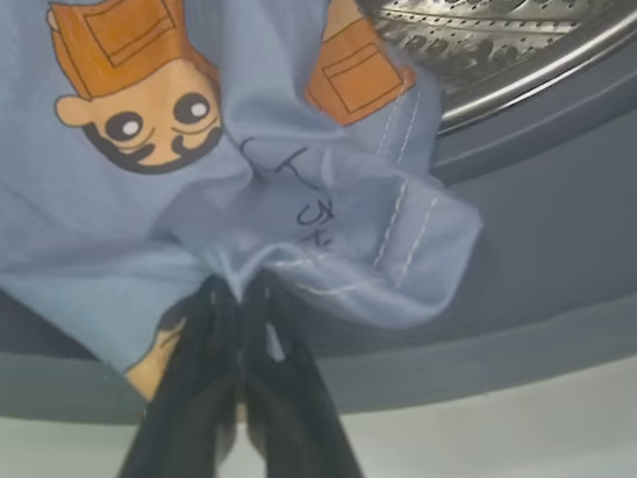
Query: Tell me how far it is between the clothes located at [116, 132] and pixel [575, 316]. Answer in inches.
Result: 4.1 in.
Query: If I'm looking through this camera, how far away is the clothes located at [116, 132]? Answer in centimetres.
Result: 13.0 cm.
